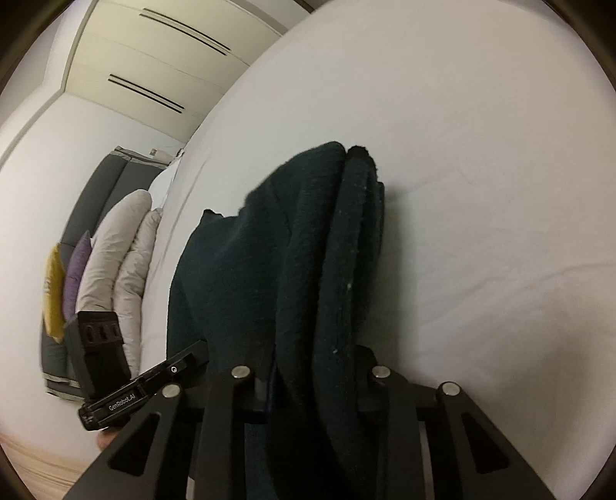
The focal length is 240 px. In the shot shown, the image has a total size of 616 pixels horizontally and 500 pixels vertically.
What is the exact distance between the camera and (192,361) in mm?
169

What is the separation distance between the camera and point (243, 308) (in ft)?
0.443

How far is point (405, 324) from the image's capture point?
10.3 cm

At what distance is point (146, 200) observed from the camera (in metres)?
0.902

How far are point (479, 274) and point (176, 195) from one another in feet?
3.022

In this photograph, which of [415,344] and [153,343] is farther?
[153,343]

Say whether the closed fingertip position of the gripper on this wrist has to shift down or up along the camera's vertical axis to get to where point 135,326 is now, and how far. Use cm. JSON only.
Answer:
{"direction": "down", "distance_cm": 18.7}

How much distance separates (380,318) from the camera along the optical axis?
113 mm

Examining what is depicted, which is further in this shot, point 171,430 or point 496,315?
point 496,315

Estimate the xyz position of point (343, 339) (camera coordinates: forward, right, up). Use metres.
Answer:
(0.082, 0.013, -0.026)

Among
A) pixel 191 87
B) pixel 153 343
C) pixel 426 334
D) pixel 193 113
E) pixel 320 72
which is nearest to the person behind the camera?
pixel 426 334

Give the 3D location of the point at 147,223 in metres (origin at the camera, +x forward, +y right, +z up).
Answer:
(0.883, -0.736, 0.197)

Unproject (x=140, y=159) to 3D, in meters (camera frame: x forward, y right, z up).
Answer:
(1.548, -1.497, 0.959)

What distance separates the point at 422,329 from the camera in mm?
96

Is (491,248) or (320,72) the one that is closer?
(491,248)

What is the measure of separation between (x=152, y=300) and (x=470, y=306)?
0.751 metres

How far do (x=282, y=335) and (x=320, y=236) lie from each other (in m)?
0.042

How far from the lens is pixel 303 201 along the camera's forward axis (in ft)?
0.333

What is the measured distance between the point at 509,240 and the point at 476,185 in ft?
0.108

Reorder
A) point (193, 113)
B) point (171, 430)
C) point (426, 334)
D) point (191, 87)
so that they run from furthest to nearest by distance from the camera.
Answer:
point (193, 113) > point (191, 87) > point (426, 334) > point (171, 430)

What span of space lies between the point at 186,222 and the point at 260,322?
18.23 inches

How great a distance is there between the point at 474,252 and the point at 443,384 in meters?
0.059

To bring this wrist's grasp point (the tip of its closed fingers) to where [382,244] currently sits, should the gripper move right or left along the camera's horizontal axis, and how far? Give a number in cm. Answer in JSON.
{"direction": "right", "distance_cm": 3.9}

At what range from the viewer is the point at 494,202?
0.270ft

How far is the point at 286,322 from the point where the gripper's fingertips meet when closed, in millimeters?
44

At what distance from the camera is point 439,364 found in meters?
0.085

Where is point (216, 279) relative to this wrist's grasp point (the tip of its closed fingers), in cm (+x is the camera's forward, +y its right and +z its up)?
(2.1, -6.3, 2.8)
